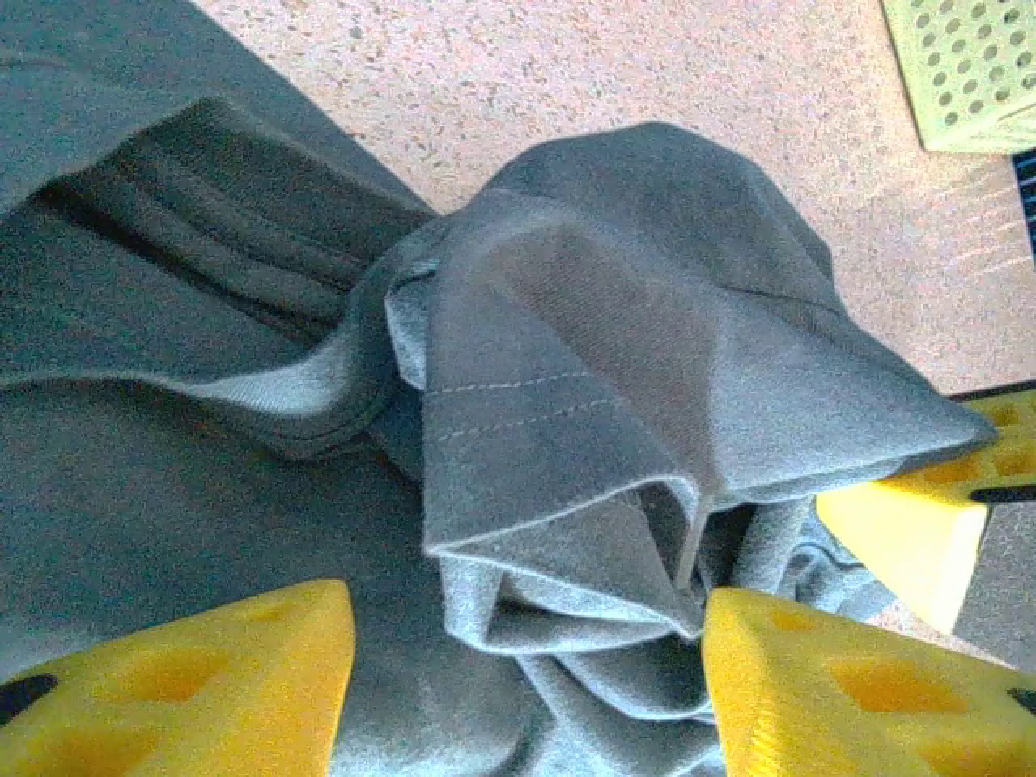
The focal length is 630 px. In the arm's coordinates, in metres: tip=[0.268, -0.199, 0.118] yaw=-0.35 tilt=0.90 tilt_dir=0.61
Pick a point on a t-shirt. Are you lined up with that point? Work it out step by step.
T-shirt: pixel (633, 373)
Spot straight below the gripper: (309, 577)
Gap right in the image ≈ 0.019 m
Gap up in the image ≈ 0.040 m
Image right, in the arm's axes = (cos(yaw), sin(yaw)) = (cos(-0.35), sin(-0.35)) = (0.939, -0.343)
Image up, in the arm's axes = (-sin(yaw), cos(yaw)) = (0.343, 0.939)
Move = gap right · image right + gap up · image up = 0.019 · (0.939, -0.343) + 0.040 · (0.343, 0.939) = (0.032, 0.031) m
New position = tip + move = (0.268, -0.199) + (0.032, 0.031) = (0.300, -0.168) m
Distance to move = √(0.032² + 0.031²) = 0.045 m
Lined up (within 0.02 m)? 0.045 ≥ 0.02, so no
